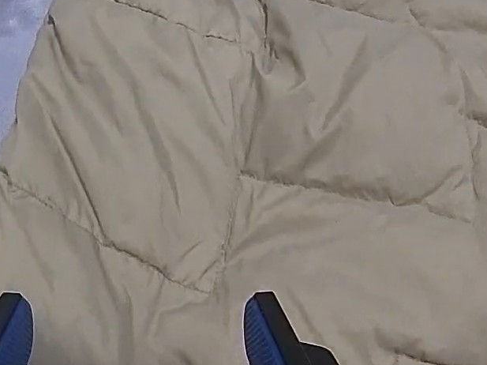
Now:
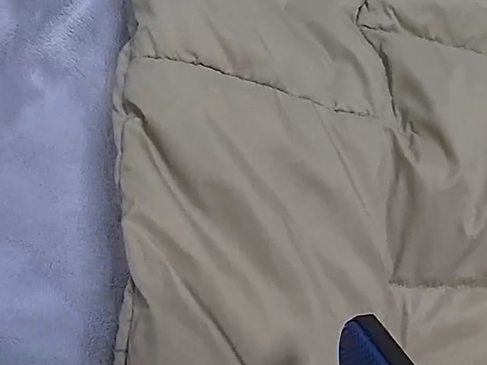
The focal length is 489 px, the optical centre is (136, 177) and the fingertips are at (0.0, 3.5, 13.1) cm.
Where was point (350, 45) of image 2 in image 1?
out of view
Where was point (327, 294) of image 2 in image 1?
[167, 152]
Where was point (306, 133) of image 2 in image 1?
[172, 44]
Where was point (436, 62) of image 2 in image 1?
[311, 12]
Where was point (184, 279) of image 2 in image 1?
[50, 114]
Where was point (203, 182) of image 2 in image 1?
[79, 61]
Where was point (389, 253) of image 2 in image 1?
[237, 143]
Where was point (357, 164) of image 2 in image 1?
[213, 71]
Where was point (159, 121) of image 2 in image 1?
[61, 24]
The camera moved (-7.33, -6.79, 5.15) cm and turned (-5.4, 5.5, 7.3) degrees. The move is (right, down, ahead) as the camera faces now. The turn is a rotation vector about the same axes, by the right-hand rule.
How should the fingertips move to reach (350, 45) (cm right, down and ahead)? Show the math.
Match in image 1: out of view, so can't triangulate
Estimated depth ≈ 17.9 cm
Right of the camera ≈ 8.7 cm
Down from the camera ≈ -5.3 cm
Offset = (right, down, depth) - fingertips = (8.7, -5.3, 17.9) - (0.0, 3.5, 13.1) = (8.7, -8.8, 4.8) cm
Would the fingertips close on that exact spot? no
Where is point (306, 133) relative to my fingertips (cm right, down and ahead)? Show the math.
Match in image 1: (172, 44)
Lens distortion: small
With the camera's turn undone = (172, 44) rotated by (5.4, -5.5, -7.3) degrees = (105, -7)
Parallax in x = 105 - 306 = -201 px
Pixels from centre = 105 - 136 = -31 px
Depth = (focal length * move right - pixels from centre * move ahead) / parallax = (489 * (-7.33) - (-31) * 5.15) / (-201) = (-3584.37 - (-159.65)) / (-201) = -3424.72 / (-201) = 17.0 cm
Right of the camera ≈ 6.2 cm
Down from the camera ≈ -1.6 cm
Offset = (right, down, depth) - fingertips = (6.2, -1.6, 17.0) - (0.0, 3.5, 13.1) = (6.2, -5.1, 3.9) cm
Would the fingertips close on that exact spot? no
